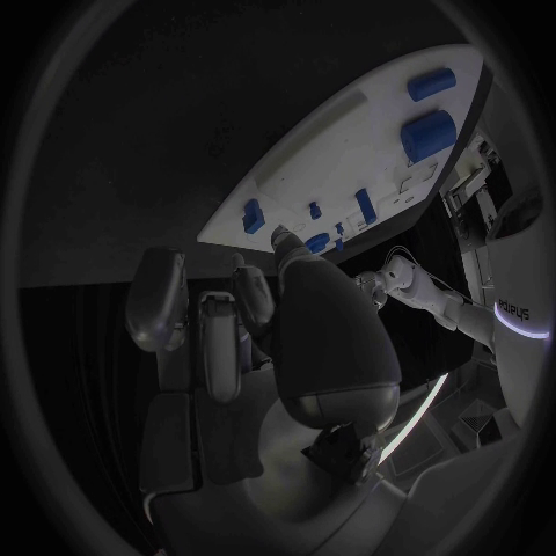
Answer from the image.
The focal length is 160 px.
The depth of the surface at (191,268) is 10.9 in.
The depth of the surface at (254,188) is 5.8 in.
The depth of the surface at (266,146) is 4.6 in.
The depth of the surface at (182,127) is 3.1 in.
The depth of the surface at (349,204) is 8.1 in.
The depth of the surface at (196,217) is 6.4 in.
